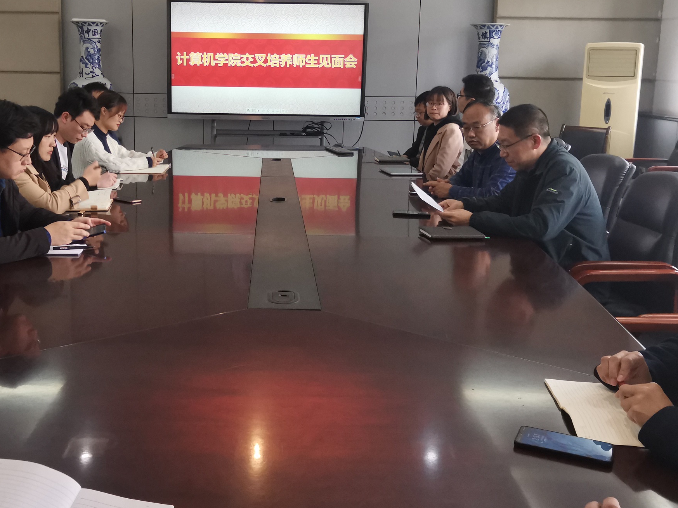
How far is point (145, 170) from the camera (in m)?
5.31
